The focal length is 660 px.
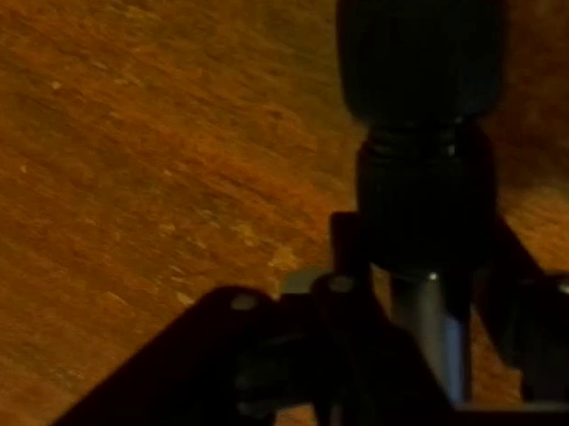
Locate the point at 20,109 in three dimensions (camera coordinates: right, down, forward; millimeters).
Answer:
(-97, -38, 244)

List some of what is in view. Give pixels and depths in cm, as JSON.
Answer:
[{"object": "pole", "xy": [420, 53], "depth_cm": 13.1}]

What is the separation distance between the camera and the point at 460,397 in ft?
0.552

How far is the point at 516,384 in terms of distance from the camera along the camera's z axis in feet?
0.696

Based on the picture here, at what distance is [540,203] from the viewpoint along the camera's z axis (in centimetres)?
18.1

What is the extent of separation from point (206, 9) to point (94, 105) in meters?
0.059

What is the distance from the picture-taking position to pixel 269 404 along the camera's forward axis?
12.2cm

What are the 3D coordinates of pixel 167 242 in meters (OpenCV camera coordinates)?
(-0.043, 0.011, 0.245)

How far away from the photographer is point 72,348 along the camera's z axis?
0.980ft

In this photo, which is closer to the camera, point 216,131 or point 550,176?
point 550,176

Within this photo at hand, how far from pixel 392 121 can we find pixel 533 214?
0.068 meters

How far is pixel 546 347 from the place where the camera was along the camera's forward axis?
4.64 inches

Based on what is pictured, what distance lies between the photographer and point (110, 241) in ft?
0.845

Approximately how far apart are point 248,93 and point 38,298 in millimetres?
151

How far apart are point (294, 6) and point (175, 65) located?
46 mm

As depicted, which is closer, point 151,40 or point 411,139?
point 411,139

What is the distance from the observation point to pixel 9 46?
9.14 inches
